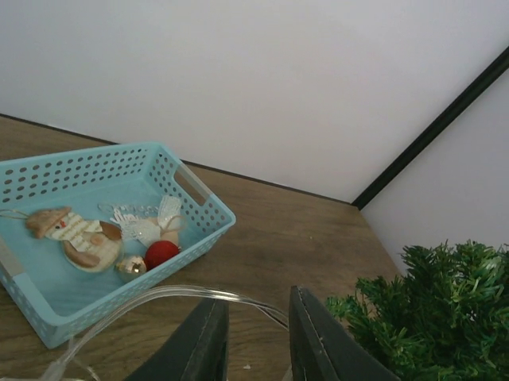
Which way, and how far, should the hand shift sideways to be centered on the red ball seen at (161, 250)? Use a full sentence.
Laterally, the red ball seen at (161, 250) lies away from the gripper tips by 0.134 m left.
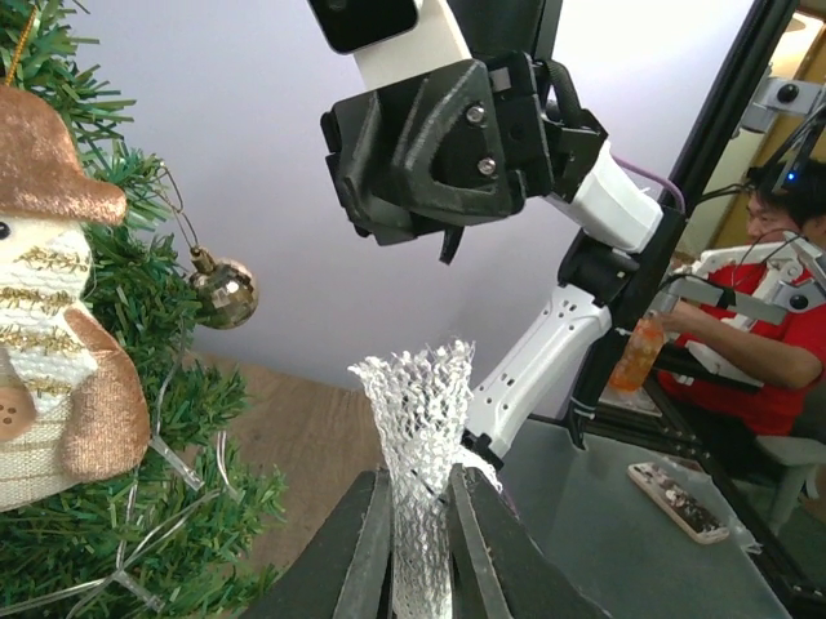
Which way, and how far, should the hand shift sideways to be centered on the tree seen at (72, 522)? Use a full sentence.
Laterally, the tree seen at (72, 522) lies away from the gripper tips by 0.131 m left.
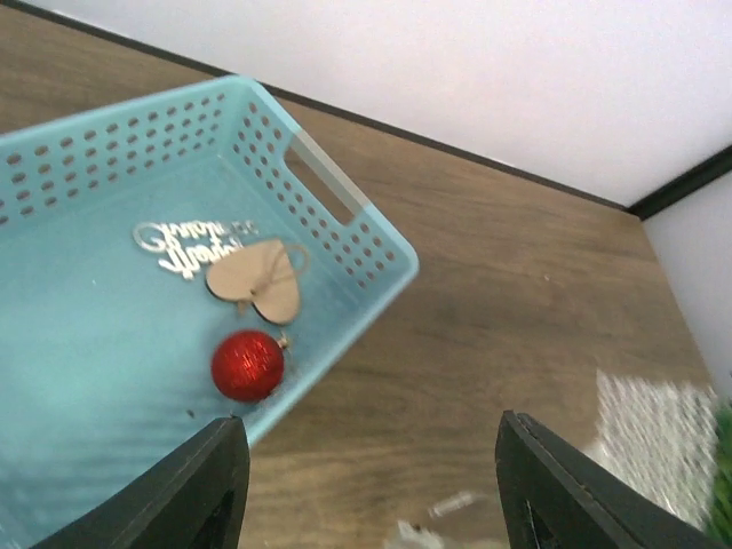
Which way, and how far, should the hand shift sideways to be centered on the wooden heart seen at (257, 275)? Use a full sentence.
Laterally, the wooden heart seen at (257, 275) lies away from the gripper tips by 0.092 m left.
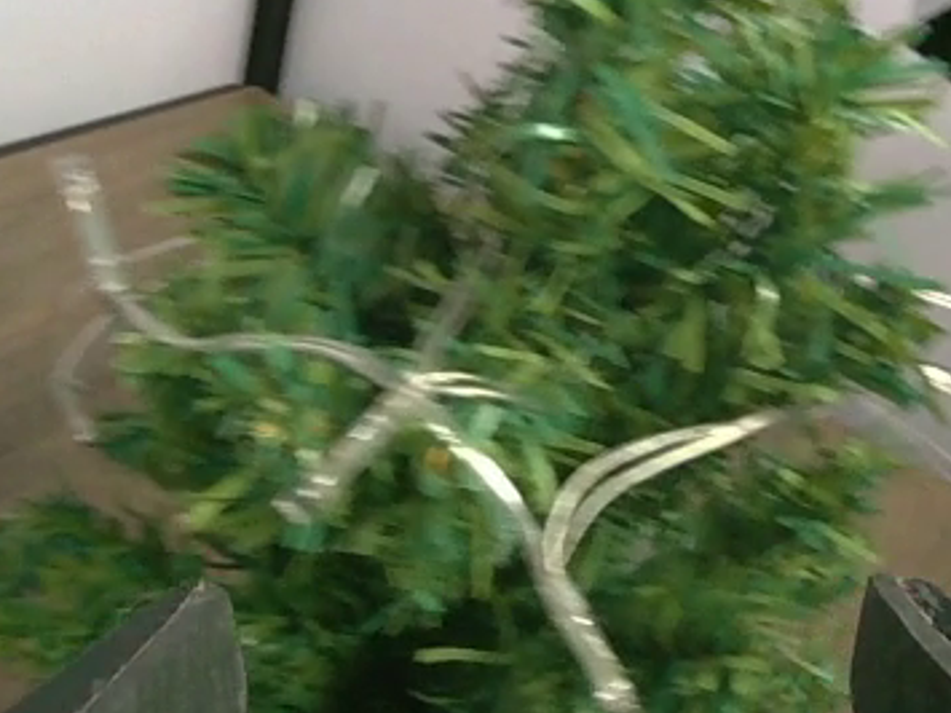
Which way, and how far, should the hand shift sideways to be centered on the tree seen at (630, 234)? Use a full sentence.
Laterally, the tree seen at (630, 234) lies away from the gripper tips by 0.013 m right.
